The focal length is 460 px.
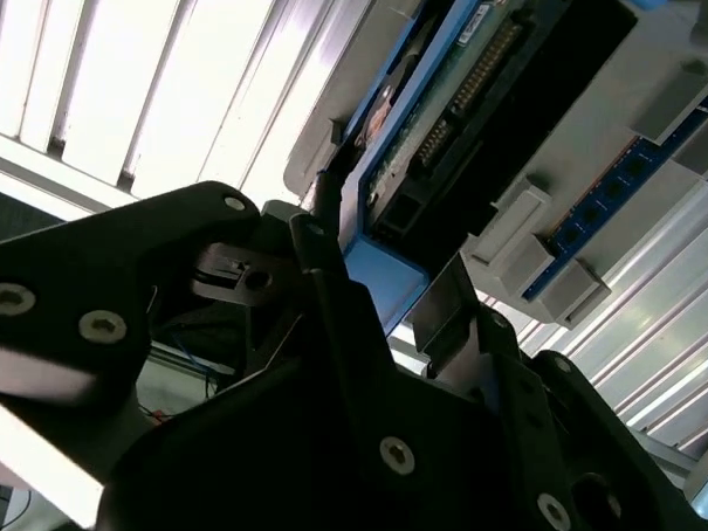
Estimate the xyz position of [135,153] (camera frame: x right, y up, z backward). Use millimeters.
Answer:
(-124, 63, -258)

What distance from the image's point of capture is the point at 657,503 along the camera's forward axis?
85 millimetres

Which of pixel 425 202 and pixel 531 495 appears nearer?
pixel 531 495

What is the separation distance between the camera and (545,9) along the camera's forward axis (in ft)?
0.285

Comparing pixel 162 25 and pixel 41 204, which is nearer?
pixel 162 25

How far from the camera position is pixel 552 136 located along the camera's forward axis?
0.247 metres

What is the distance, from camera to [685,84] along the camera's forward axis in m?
0.227

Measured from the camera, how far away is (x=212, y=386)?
124.9 centimetres

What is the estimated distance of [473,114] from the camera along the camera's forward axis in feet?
0.334

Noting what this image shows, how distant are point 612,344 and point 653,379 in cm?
5.7

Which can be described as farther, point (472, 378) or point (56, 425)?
point (472, 378)

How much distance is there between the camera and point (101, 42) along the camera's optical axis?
0.227m

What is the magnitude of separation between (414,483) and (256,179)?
9.04 inches

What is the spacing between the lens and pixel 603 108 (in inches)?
9.42

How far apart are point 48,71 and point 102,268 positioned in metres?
0.223

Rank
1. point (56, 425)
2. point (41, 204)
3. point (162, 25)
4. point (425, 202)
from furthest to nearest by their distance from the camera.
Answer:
point (41, 204) > point (162, 25) > point (425, 202) > point (56, 425)

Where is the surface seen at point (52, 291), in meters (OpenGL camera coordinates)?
(-0.044, -0.004, -0.066)

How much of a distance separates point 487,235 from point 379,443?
224 mm

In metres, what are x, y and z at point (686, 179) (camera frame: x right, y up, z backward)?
(0.189, 0.049, -0.264)

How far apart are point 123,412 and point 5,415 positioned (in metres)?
0.014

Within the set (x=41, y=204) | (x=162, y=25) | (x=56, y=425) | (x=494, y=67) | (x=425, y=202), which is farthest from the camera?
(x=41, y=204)

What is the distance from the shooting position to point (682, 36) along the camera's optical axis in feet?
0.731

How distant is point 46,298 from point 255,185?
21.2cm
